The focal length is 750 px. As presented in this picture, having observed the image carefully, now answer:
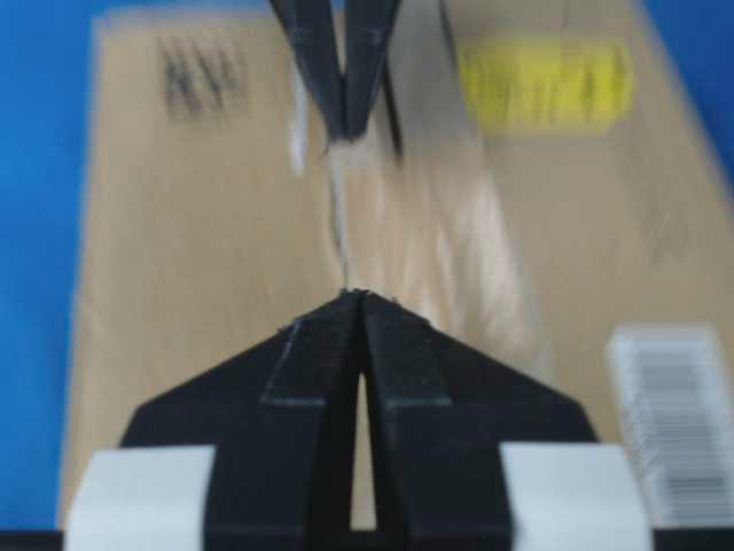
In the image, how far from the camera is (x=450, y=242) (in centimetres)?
23.5

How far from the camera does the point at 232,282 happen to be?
23.1 cm

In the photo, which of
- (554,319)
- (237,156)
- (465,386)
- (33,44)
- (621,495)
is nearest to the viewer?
(621,495)

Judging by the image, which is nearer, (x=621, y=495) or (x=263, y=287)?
(x=621, y=495)

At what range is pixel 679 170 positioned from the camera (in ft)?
0.829

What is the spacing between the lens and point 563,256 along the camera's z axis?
0.232 m

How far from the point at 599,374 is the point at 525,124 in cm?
9.3

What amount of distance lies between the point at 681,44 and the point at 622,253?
266 mm

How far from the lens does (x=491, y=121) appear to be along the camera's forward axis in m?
0.256

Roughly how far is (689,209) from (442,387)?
180 millimetres

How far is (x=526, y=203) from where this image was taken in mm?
241

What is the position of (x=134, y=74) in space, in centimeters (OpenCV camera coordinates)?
(-8.6, -7.9, 27.9)

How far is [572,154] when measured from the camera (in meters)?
0.253

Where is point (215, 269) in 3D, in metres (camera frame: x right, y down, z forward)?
(-0.047, -0.005, 0.234)

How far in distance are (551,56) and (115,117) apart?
0.528ft

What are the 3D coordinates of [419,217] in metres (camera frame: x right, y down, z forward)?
(0.018, -0.022, 0.239)

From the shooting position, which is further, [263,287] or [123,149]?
[123,149]

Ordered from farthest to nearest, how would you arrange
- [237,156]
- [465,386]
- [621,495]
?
[237,156], [465,386], [621,495]

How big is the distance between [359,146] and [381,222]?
3.2cm

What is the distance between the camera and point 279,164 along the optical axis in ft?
0.832

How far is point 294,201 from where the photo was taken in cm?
24.6
